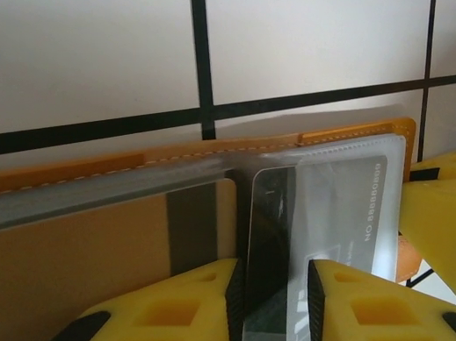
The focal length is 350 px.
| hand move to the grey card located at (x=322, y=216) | Right: 13 mm; up: 8 mm; forward: 15 mm |
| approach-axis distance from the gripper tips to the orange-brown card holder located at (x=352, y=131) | 41 mm |
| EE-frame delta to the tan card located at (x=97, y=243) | Left: 37 mm; up: 24 mm; back: 15 mm |
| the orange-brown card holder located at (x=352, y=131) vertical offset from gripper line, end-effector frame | Up: 24 mm |
